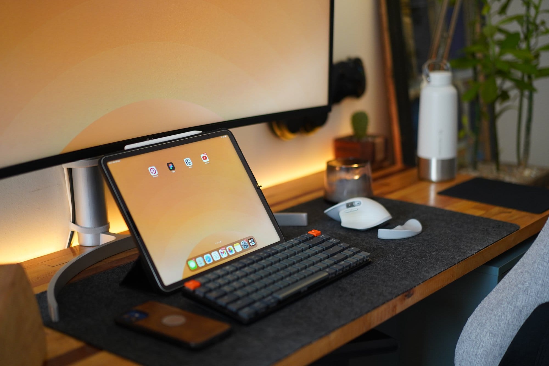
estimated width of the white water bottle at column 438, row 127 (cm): 8.0
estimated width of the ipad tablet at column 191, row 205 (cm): 29.2
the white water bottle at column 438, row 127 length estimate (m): 0.246
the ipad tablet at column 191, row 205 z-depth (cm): 118.9
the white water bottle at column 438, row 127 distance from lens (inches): 64.8
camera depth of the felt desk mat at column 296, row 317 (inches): 41.1
